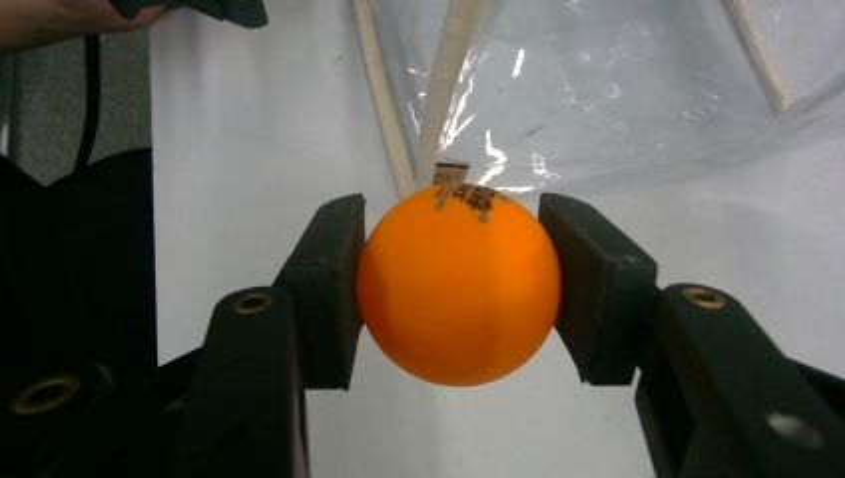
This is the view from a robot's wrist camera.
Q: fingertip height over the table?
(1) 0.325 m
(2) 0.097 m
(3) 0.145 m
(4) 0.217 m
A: (3)
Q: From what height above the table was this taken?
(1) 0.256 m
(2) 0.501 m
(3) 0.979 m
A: (1)
